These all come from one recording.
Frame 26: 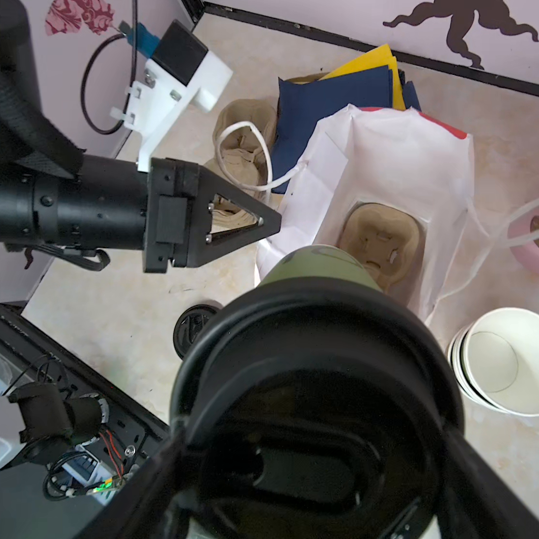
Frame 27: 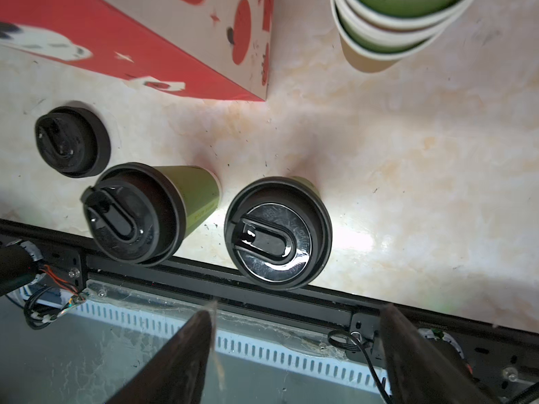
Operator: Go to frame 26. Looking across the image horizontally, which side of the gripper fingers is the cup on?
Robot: Right
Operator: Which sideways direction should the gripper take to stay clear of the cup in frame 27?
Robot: Right
